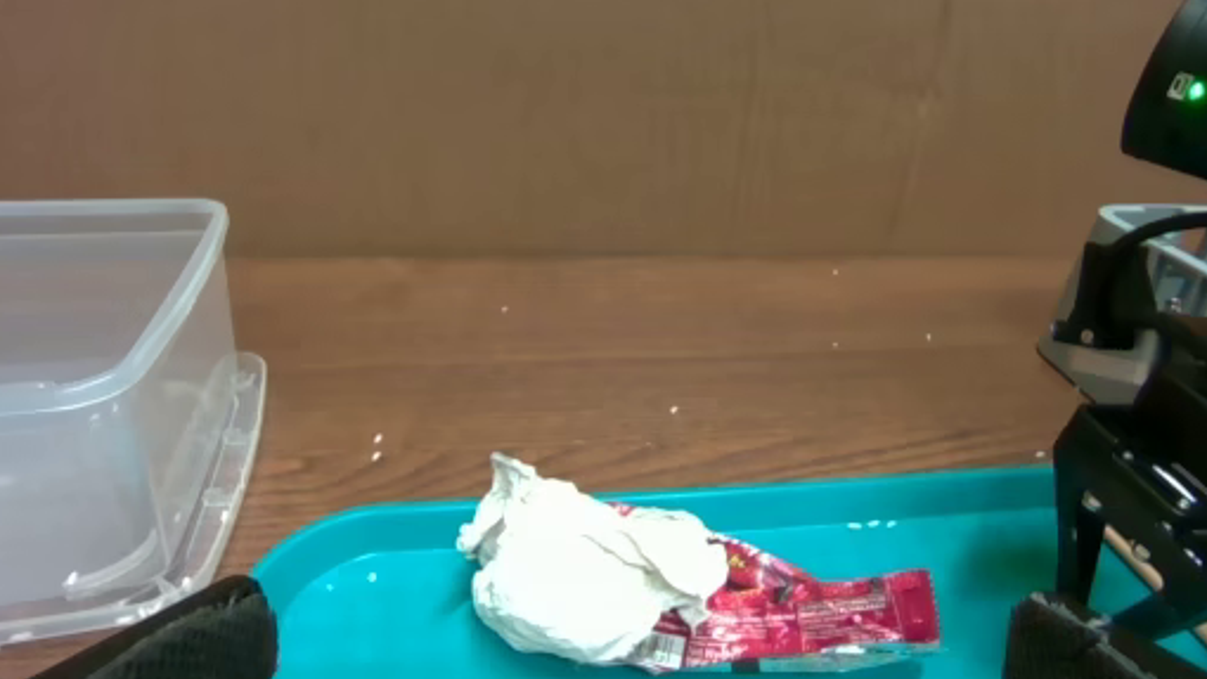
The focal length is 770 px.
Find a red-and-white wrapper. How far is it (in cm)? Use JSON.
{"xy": [791, 621], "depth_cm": 28.0}
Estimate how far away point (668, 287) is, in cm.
58.0
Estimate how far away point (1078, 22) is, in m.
0.59
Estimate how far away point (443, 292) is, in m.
0.55
